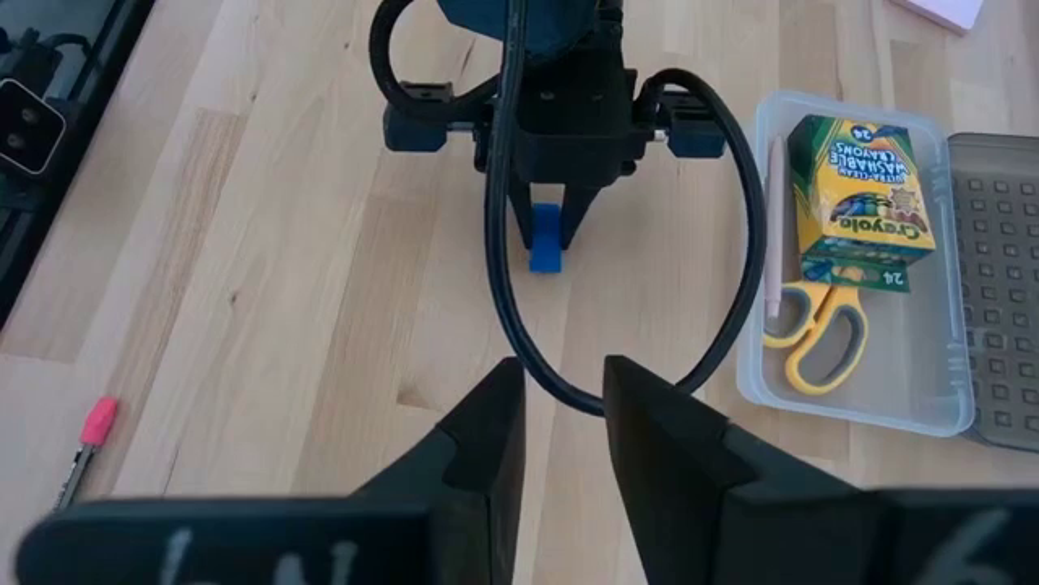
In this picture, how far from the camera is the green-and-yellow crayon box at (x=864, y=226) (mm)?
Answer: Close to 328 mm.
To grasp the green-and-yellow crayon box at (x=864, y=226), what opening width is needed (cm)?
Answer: I'd estimate 7.7 cm.
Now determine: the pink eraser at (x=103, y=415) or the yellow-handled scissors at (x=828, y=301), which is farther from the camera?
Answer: the yellow-handled scissors
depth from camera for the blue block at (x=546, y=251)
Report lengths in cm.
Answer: Close to 34.3 cm.
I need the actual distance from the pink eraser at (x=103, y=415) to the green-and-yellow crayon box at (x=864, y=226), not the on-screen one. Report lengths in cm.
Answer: approx 47.2 cm
